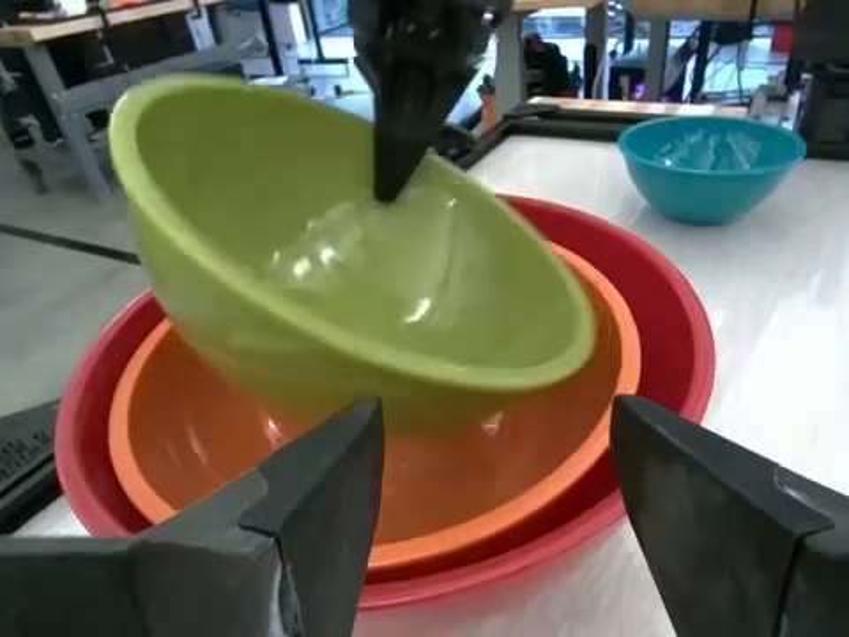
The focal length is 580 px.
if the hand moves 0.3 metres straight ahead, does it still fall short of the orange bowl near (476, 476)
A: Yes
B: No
B: No
